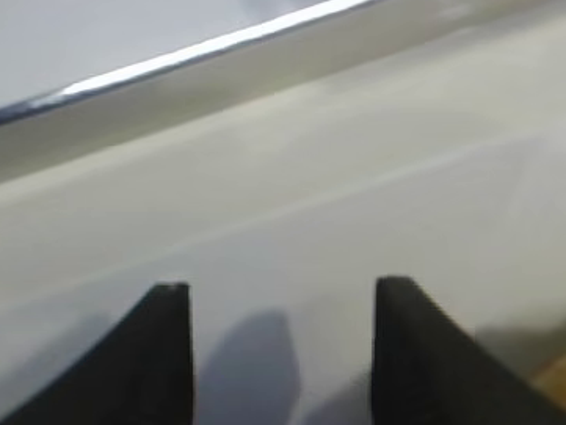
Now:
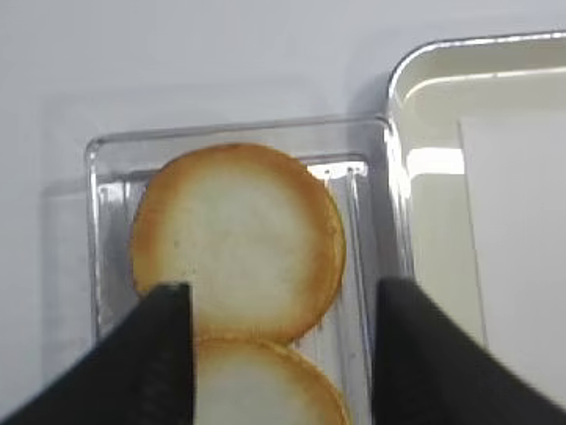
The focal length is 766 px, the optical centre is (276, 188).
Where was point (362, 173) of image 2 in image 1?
out of view
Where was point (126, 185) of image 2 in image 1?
out of view
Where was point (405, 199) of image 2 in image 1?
out of view
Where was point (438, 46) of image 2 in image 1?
out of view
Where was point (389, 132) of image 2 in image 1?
out of view
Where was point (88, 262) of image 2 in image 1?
out of view
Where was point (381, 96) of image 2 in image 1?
out of view
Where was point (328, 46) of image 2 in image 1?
out of view
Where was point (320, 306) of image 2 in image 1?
out of view
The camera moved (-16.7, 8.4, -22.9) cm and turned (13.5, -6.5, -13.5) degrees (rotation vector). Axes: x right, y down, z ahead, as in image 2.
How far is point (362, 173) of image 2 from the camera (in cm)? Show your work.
In image 1: out of view, so can't triangulate
Depth by eye ≈ 37.5 cm
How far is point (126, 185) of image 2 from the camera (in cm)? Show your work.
In image 1: out of view, so can't triangulate
Depth by eye ≈ 37.8 cm
